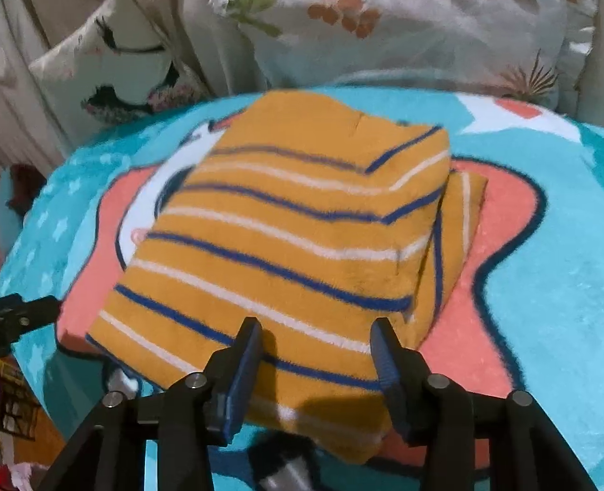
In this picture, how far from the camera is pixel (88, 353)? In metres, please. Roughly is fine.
I'd say 0.21 metres.

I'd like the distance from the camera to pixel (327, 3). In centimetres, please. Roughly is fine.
Estimated at 24 centimetres.

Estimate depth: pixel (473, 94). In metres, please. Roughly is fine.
It's about 0.28 metres away.

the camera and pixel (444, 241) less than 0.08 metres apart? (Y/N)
N

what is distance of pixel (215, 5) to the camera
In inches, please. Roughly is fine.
12 inches or so.

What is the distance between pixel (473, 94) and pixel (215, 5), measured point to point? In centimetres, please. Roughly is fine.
Best guess: 36 centimetres.

